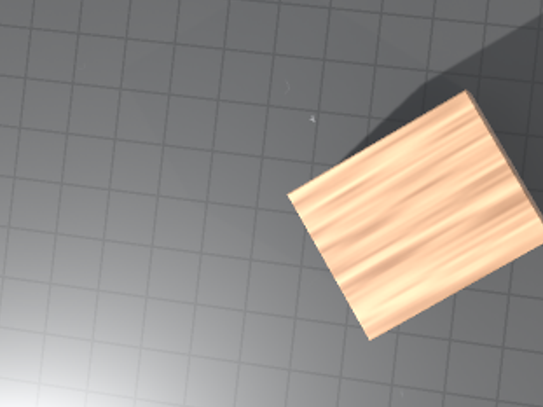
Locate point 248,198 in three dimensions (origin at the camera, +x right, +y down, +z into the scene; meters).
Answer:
(-0.006, -0.002, 0.234)

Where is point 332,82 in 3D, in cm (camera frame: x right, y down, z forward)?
(1.6, -3.1, 22.5)

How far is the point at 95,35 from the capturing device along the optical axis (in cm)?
24.1

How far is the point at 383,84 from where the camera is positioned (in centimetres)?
22.1

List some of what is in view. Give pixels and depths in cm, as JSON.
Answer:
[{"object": "block", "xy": [419, 215], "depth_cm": 19.2}]

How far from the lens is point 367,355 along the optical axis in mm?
229

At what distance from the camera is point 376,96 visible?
0.222 metres

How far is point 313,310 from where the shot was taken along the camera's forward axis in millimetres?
232

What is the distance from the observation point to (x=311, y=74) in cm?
22.6

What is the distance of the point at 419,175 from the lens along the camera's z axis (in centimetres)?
19.1

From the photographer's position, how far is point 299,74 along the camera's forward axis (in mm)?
227
